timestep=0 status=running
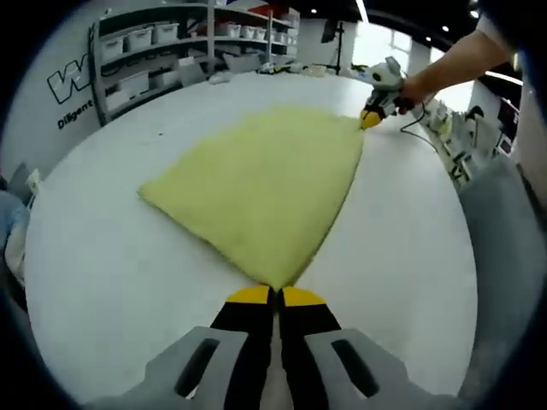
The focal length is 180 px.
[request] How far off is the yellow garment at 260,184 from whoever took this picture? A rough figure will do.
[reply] About 7 in
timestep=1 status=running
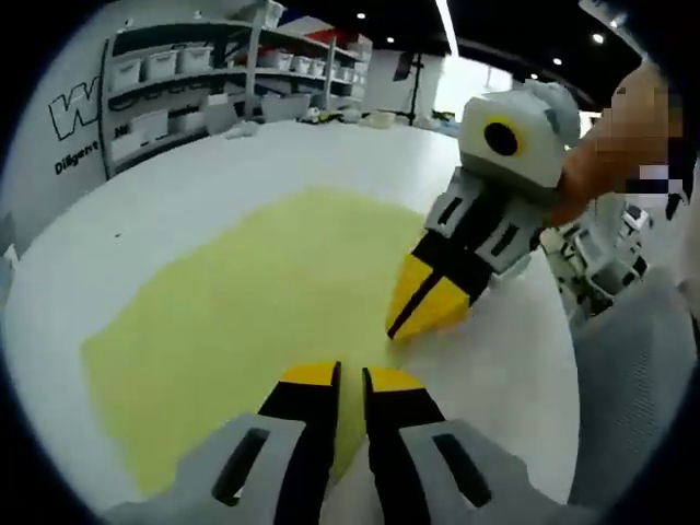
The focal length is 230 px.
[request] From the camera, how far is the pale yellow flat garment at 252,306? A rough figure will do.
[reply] About 6 in
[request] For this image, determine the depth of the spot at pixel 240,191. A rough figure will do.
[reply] About 13 in
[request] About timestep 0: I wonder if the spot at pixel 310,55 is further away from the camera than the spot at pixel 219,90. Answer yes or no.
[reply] Yes
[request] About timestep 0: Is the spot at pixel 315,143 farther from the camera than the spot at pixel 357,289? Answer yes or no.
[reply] Yes
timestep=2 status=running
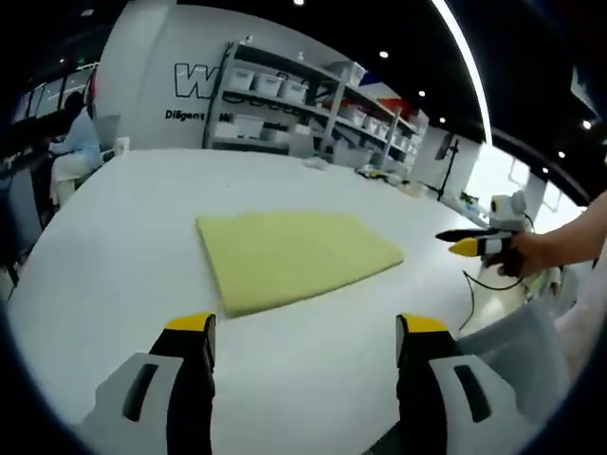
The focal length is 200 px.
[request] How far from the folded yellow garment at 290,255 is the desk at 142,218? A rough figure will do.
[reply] About 11 in
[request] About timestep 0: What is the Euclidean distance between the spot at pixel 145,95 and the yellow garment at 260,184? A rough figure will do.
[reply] About 82 in
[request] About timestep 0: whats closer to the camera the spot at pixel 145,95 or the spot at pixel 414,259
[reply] The spot at pixel 414,259
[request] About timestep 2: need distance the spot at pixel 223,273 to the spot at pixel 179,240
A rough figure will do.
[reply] About 4 in
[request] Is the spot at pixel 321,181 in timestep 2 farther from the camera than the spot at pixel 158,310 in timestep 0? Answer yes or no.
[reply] Yes
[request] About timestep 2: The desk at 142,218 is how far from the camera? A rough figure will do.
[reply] About 11 in
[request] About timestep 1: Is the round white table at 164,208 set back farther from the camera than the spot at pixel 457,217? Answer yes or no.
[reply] Yes
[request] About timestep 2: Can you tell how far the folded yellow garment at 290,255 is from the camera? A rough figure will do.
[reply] About 12 in
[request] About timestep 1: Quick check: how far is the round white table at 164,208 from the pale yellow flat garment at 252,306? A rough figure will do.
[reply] About 11 in
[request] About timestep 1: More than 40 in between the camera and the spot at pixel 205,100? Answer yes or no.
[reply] Yes
